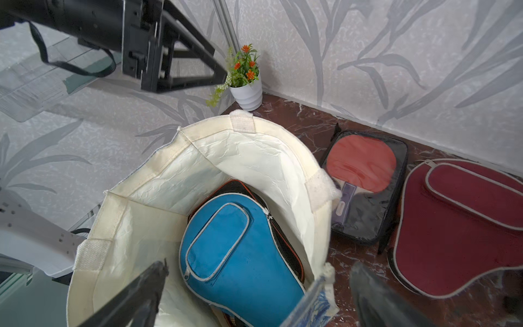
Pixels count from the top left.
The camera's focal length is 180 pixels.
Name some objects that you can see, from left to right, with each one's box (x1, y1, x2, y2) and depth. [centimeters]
- white fabric storage bag: [67, 110, 340, 327]; 32.3 cm
- blue paddle case: [180, 193, 305, 326]; 34.6 cm
- white flower pot: [230, 74, 262, 111]; 68.0 cm
- red table tennis paddle: [326, 135, 396, 225]; 45.8 cm

